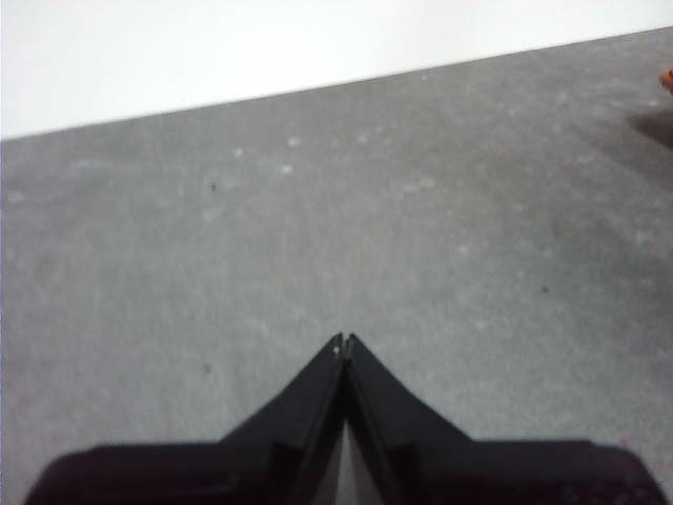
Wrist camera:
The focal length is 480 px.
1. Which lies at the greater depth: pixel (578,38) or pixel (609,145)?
Probably pixel (578,38).
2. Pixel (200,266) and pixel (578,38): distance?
The distance is about 74.5cm.
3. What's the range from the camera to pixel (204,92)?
Depth: 69.8cm.
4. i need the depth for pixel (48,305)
Somewhere near 35.1cm.
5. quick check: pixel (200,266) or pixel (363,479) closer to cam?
Pixel (363,479) sits closer.
